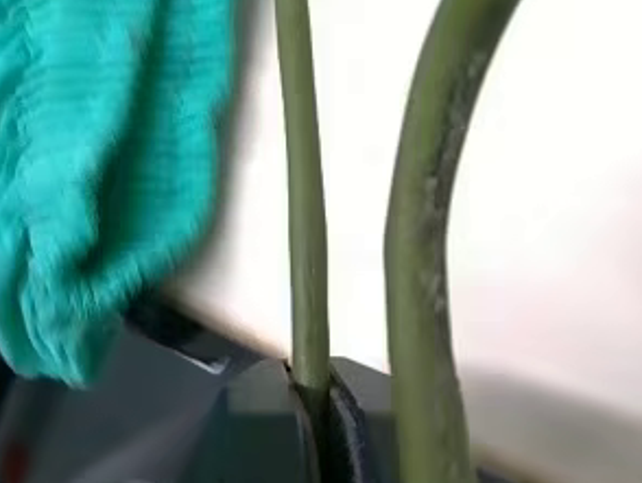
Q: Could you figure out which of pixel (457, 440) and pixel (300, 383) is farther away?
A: pixel (300, 383)
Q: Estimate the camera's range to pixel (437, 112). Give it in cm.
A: 6.0 centimeters
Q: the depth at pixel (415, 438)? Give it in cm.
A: 6.1 centimeters
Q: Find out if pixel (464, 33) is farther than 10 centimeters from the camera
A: no
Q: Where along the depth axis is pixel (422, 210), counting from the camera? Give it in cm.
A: 6.1 centimeters
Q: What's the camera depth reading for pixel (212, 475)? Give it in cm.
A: 6.9 centimeters
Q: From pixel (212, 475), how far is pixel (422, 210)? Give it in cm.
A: 2.7 centimeters
